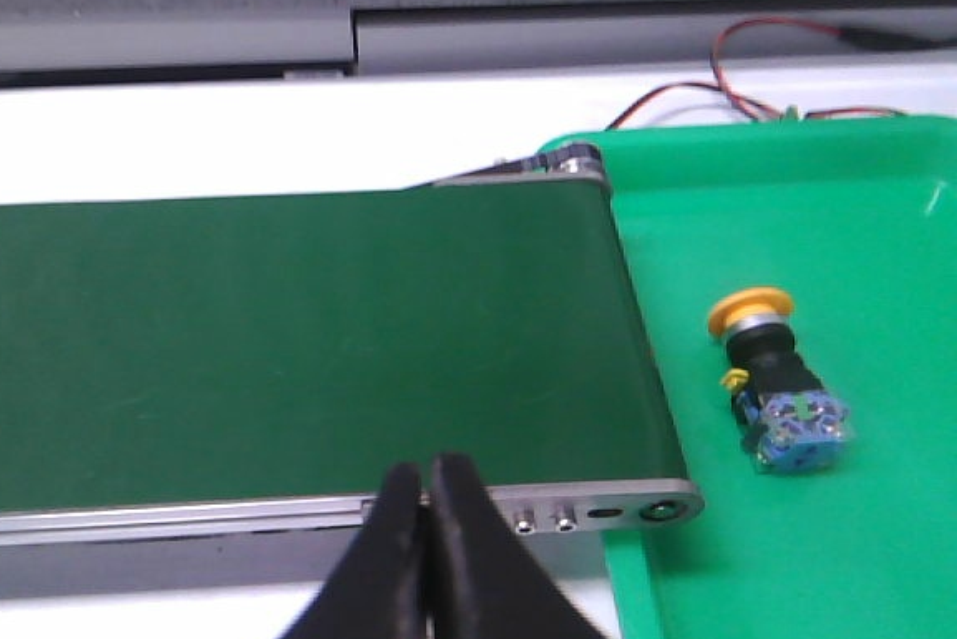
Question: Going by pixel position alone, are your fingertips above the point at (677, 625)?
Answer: yes

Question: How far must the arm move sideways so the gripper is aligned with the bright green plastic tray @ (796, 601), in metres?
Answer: right by 0.14 metres

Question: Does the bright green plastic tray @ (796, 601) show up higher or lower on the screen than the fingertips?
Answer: lower

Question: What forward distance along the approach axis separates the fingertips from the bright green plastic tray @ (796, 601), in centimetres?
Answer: 15 centimetres

